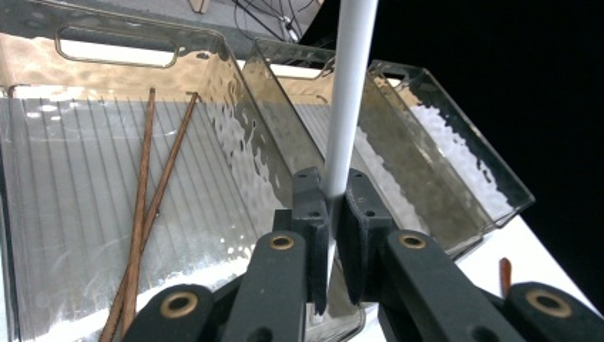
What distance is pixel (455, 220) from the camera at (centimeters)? 32.1 cm
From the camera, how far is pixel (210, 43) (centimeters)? 27.6 cm
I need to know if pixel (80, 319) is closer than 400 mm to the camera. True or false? True
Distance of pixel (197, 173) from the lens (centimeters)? 26.8 cm
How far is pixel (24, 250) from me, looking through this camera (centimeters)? 18.0 cm
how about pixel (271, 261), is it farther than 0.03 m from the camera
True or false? True
